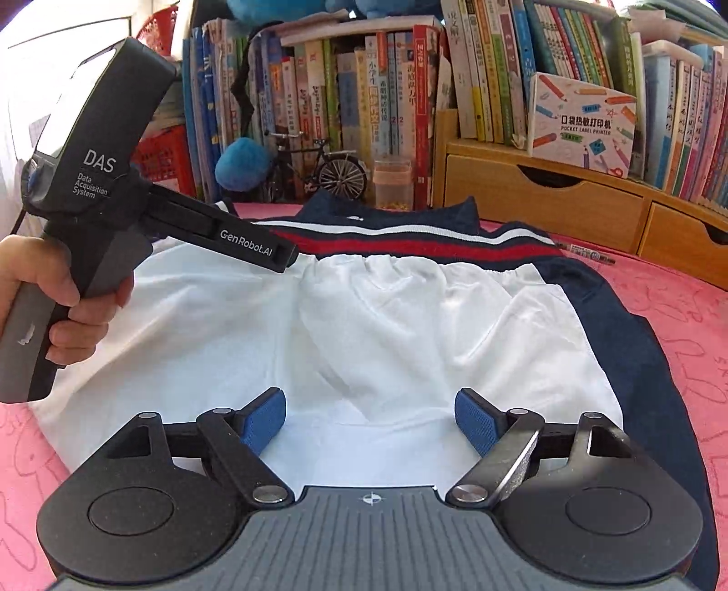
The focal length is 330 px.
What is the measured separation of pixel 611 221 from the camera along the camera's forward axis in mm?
294

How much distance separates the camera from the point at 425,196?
37.6cm

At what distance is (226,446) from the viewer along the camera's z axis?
72mm

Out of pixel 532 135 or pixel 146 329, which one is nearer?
pixel 146 329

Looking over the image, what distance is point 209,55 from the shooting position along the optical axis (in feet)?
1.073

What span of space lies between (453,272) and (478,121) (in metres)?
0.272

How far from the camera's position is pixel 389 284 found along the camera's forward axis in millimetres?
184

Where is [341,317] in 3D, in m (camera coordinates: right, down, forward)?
(-0.015, 0.002, 0.165)

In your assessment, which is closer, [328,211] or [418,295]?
[418,295]

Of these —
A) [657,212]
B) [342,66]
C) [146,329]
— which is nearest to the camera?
[146,329]

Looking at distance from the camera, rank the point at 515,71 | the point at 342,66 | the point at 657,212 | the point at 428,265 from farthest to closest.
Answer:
the point at 342,66
the point at 515,71
the point at 657,212
the point at 428,265

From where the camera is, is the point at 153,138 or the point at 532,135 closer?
the point at 532,135

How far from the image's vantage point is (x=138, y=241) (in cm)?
11.8

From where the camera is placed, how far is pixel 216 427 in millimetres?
81

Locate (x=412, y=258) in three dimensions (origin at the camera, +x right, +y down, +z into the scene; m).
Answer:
(0.026, -0.036, 0.219)

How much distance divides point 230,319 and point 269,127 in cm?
35.1

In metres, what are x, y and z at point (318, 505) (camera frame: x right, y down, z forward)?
(-0.009, 0.034, 0.053)

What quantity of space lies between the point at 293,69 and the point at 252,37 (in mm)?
84

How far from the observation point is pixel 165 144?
1.359ft

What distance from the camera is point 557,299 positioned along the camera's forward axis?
0.168 metres

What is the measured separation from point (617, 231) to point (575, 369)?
27.0cm

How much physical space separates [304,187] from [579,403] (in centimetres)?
41.7

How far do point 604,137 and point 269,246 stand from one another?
1.103ft
